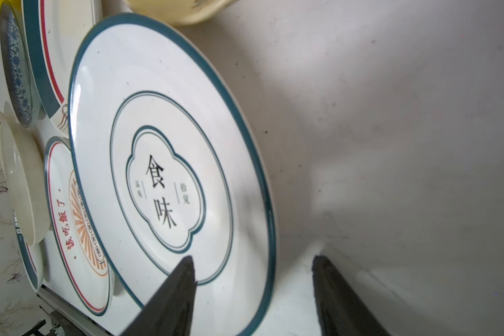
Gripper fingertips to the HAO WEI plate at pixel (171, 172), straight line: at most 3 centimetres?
no
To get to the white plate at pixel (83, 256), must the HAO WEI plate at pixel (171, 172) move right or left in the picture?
left
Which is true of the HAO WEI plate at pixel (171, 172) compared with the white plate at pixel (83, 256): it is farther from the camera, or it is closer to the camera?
closer
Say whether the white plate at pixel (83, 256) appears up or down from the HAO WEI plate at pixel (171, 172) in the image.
down
